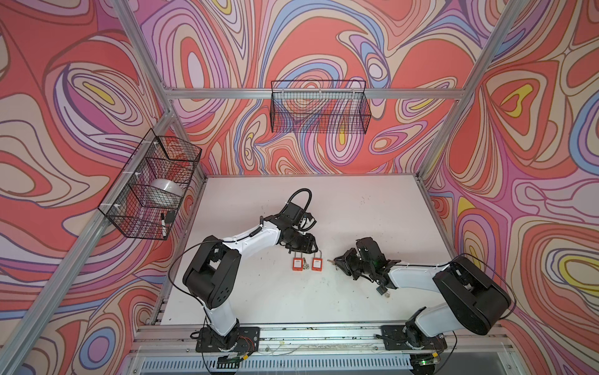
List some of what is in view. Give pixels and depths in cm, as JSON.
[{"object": "small black padlock", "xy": [382, 289], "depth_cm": 85.0}, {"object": "aluminium front rail", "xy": [167, 340], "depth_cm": 75.3}, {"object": "white tape roll", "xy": [168, 193], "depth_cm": 71.6}]
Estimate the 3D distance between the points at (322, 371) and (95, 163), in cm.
88.8
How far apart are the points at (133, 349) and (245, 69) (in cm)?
104.1
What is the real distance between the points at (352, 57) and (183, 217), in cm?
99.6
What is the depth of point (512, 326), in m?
0.73
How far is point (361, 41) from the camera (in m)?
0.82
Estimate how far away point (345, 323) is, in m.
0.79
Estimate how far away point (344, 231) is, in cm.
101.2
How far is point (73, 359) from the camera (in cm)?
54.6
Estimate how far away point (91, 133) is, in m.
0.61
